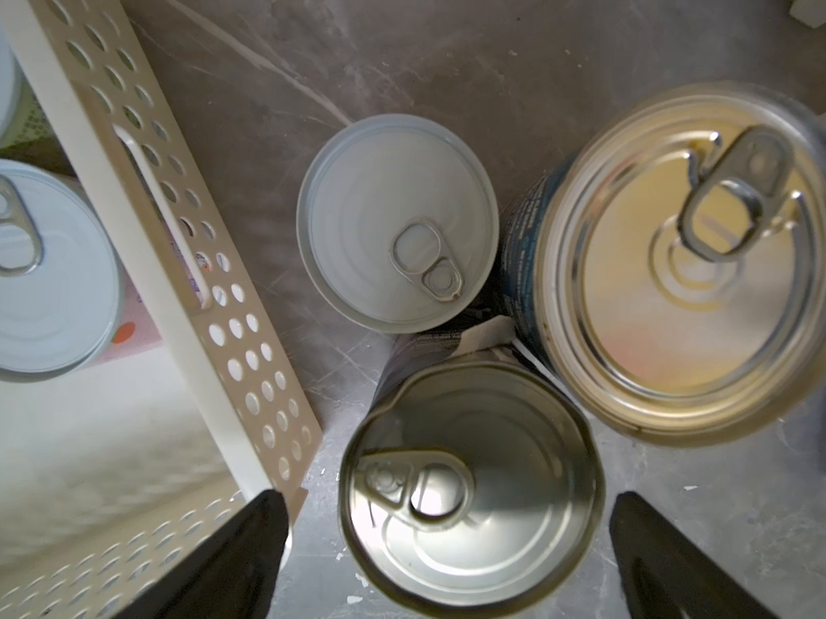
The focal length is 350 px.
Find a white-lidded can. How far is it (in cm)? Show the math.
Location: (398, 225)
Endpoints: (296, 224), (498, 224)
Apparent size = 498 - 296 = 202 px
True size: about 7.6 cm
Distance from the camera = focal length * true size / apparent size = 350 * 7.6 / 202 = 13.2 cm
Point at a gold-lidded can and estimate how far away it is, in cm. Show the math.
Location: (699, 257)
Endpoints: (600, 135), (798, 399)
Apparent size = sqrt((798 - 600)^2 + (399 - 135)^2) = 330 px
True size: about 8.5 cm
Distance from the camera = focal length * true size / apparent size = 350 * 8.5 / 330 = 9.0 cm
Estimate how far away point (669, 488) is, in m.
0.22
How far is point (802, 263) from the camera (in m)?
0.09
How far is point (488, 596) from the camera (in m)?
0.10
